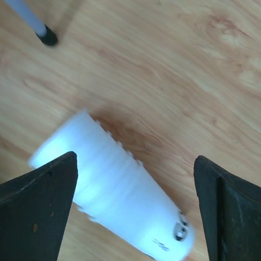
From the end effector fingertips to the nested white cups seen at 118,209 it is 118 mm.
